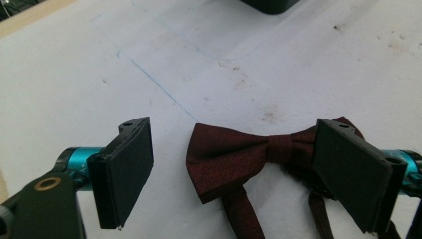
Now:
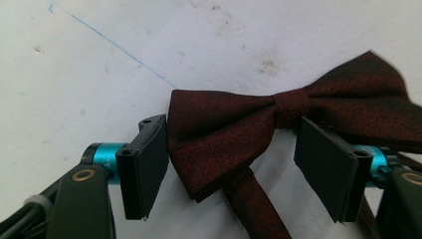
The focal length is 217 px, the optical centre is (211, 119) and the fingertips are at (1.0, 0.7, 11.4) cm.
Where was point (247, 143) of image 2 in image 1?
[244, 166]
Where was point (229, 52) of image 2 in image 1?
[241, 102]
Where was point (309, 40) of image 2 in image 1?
[302, 101]
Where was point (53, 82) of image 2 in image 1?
[111, 105]
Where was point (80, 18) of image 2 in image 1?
[137, 63]
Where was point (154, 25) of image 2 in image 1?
[189, 75]
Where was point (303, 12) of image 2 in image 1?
[300, 80]
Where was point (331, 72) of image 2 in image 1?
[314, 127]
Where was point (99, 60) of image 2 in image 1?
[145, 94]
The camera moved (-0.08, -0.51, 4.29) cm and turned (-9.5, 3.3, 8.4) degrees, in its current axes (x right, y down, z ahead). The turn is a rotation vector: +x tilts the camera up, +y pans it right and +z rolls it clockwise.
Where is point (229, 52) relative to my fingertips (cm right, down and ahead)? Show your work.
In image 1: (241, 102)
Lens distortion: small
Corrected for the turn = (241, 102) rotated by (9.5, -3.3, -8.4) degrees = (224, 62)
Parallax in y = 62 - 52 = 10 px
Pixels from centre = 62 - 119 = -57 px
Depth = (focal length × move down - pixels from centre × move ahead) / parallax = (217 × (-0.51) - (-57) × 4.29) / 10 = (-110.67 - (-244.53)) / 10 = 133.86 / 10 = 13.4 cm
Right of the camera = (x - centre x) × depth / focal length = (229 - 211) × 13.4 / 217 = 1.1 cm
Down from the camera = (y - centre y) × depth / focal length = (52 - 119) × 13.4 / 217 = -4.1 cm
From the fingertips = (right, down, depth) - fingertips = (1.1, -4.1, 13.4) - (1.0, 0.7, 11.4) = (0.1, -4.8, 2.0) cm
If I closed now, would that point be between the fingertips? no
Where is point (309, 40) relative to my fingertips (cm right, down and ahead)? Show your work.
In image 1: (302, 101)
Lens distortion: small
Corrected for the turn = (302, 101) rotated by (9.5, -3.3, -8.4) degrees = (284, 52)
Parallax in x = 284 - 309 = -25 px
Pixels from centre = 284 - 211 = 73 px
Depth = (focal length × move right - pixels from centre × move ahead) / parallax = (217 × (-0.08) - 73 × 4.29) / (-25) = (-17.36 - 313.17) / (-25) = -330.53 / (-25) = 13.2 cm
Right of the camera = (x - centre x) × depth / focal length = (309 - 211) × 13.2 / 217 = 6.0 cm
Down from the camera = (y - centre y) × depth / focal length = (40 - 119) × 13.2 / 217 = -4.8 cm
From the fingertips = (right, down, depth) - fingertips = (6.0, -4.8, 13.2) - (1.0, 0.7, 11.4) = (5.0, -5.5, 1.8) cm
If I closed now, would that point be between the fingertips? no
